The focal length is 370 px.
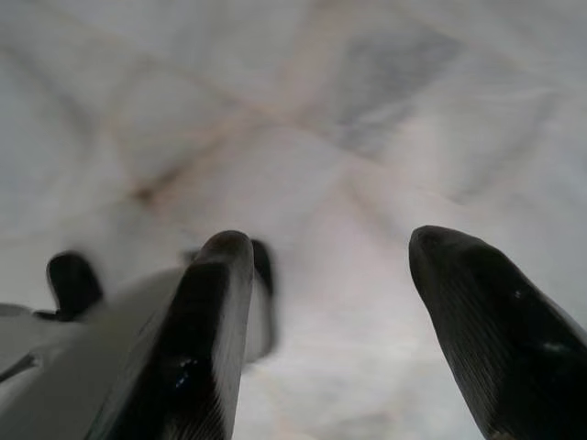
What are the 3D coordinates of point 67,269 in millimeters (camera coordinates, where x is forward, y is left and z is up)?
(634, 389, -91)

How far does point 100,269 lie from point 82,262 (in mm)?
35

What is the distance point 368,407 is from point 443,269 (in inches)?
24.59

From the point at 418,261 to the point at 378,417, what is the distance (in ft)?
2.03

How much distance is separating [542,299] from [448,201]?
611 mm

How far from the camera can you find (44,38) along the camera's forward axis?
2.645ft

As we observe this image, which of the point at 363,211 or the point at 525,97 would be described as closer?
the point at 363,211

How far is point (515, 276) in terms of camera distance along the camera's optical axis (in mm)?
67

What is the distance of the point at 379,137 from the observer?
0.62 metres

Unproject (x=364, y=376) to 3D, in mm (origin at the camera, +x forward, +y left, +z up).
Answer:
(617, -118, -266)

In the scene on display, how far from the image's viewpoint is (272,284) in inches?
24.81

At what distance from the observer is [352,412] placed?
2.020 ft

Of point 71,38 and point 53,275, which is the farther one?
point 71,38

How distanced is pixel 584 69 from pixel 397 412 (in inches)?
31.00

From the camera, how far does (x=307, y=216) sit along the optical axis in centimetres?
62.7

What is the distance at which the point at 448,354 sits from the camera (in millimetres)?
82

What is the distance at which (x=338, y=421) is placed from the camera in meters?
0.62

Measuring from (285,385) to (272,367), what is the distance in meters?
0.04

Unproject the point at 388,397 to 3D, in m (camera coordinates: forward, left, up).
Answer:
(0.614, -0.158, -0.299)

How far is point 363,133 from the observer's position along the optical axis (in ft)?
2.04
